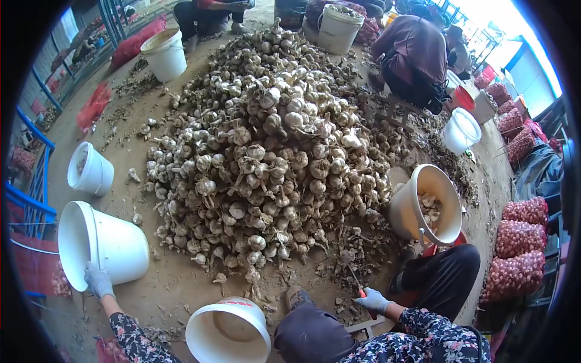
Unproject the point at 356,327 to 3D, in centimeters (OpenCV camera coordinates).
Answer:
(27.1, 57.7, 57.6)

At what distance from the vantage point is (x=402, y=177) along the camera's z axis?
0.859 m

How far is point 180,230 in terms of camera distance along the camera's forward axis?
60.1 cm

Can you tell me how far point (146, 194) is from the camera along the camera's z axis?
692 mm

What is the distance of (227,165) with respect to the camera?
54.5 centimetres

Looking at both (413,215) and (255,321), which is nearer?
(255,321)

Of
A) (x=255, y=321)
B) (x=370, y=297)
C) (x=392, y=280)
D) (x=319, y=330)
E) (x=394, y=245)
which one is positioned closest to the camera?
(x=319, y=330)

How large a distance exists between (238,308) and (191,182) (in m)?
0.432

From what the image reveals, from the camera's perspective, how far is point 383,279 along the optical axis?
66.6 cm

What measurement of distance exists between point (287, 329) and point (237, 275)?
0.422 metres

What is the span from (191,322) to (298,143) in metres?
0.645

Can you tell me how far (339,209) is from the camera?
687 millimetres

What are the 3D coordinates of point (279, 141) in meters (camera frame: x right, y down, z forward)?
(-0.033, -0.134, 0.529)

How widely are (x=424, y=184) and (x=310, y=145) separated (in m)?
0.587

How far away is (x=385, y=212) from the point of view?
75.6cm

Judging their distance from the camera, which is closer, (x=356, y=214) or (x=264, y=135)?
(x=264, y=135)

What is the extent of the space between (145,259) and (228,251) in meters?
0.397

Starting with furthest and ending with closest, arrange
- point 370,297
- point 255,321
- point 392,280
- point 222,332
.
point 392,280
point 222,332
point 370,297
point 255,321

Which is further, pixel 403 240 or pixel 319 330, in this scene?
pixel 403 240

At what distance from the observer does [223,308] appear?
0.403 m

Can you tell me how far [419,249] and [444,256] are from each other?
39.6 centimetres

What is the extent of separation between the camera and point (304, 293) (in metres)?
0.607

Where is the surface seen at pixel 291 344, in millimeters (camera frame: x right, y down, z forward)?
(0, 259, 227)
